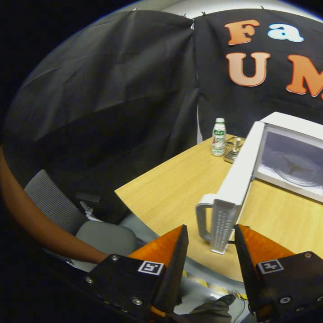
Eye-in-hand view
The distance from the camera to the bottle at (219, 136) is 60 centimetres.
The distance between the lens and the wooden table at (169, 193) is 51 centimetres.
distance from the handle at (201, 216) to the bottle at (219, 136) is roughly 48 centimetres
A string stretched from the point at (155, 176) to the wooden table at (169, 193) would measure 12 centimetres.
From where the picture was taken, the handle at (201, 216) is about 22 centimetres away.
